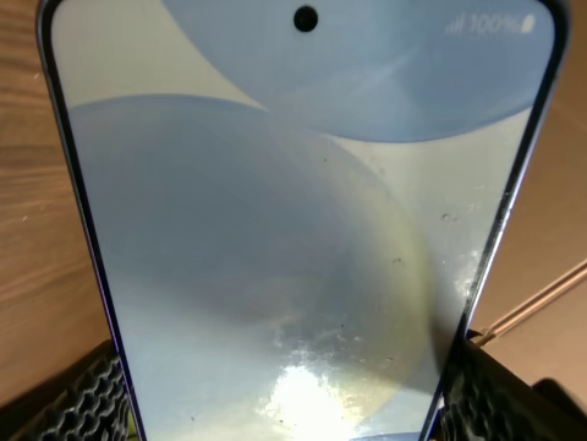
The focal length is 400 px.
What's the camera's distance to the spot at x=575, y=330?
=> 80.3 centimeters.
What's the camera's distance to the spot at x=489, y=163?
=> 7.0 centimeters.
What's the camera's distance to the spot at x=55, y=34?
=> 5.6 centimeters.
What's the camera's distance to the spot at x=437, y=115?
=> 6.6 centimeters.
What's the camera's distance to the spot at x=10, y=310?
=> 22.4 centimeters.
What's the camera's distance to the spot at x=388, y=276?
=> 8.0 centimeters.
